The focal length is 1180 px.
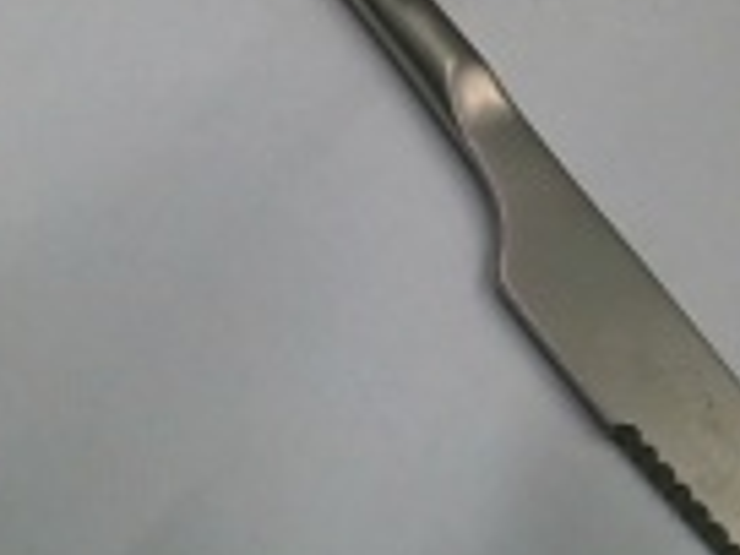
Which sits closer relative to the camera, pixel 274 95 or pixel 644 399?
pixel 644 399

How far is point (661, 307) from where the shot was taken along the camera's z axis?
17.0 cm

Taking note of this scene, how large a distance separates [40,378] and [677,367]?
84 mm

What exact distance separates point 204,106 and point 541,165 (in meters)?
0.052

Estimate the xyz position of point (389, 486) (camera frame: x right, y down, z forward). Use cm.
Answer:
(0.2, 2.5, 14.9)

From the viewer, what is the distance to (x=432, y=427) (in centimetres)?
15.5

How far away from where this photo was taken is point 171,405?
0.150m

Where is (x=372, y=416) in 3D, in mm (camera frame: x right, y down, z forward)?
(0, 17, 154)

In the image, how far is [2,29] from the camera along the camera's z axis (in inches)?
7.14

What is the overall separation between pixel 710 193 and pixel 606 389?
44mm

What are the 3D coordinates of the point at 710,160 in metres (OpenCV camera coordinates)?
(0.054, -0.019, 0.191)

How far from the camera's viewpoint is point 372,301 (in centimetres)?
16.4

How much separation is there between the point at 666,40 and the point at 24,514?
0.438 ft

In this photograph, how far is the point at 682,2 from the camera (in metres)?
0.213

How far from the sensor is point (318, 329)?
0.526 ft

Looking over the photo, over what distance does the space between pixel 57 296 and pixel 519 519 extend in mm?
66

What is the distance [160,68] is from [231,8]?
0.062 ft

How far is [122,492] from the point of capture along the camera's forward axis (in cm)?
14.2

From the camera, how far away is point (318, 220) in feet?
0.560
